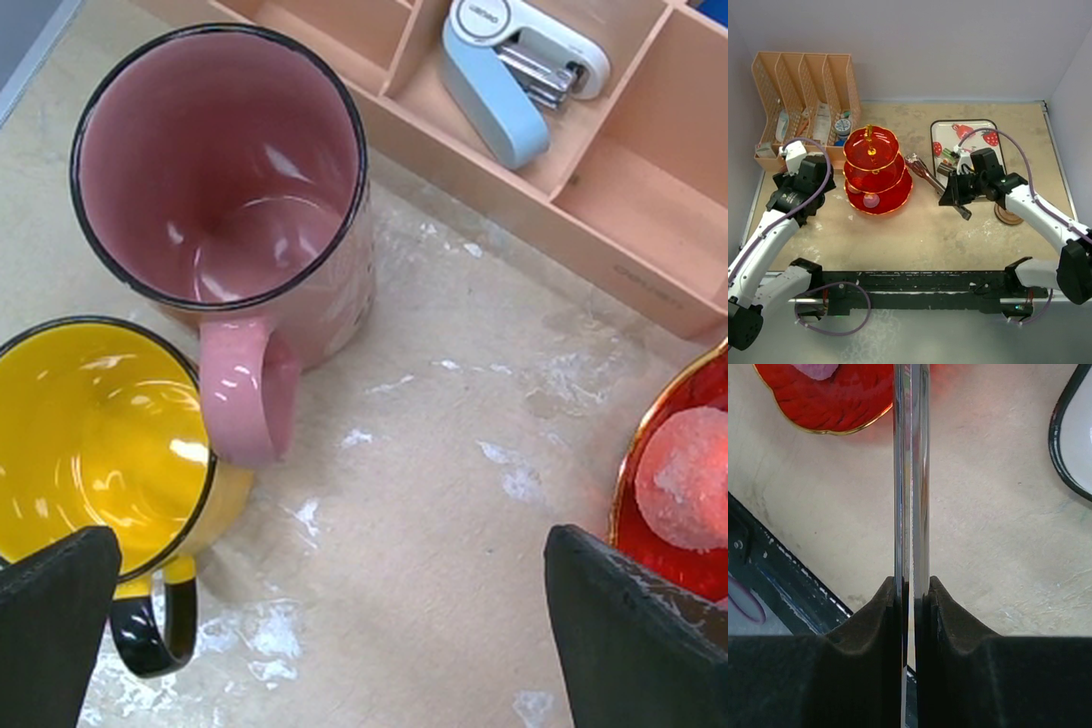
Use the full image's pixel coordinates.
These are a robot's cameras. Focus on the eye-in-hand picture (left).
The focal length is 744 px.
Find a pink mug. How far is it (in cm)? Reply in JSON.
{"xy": [227, 184], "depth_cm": 29.5}
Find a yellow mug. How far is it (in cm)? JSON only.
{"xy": [84, 431], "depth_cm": 31.0}
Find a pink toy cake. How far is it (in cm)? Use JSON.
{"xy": [703, 479], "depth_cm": 27.3}
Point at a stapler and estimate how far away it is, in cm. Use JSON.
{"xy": [504, 69], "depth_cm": 28.3}
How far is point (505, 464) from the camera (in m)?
0.318
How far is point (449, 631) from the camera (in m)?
0.310
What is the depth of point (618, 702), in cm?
10.6
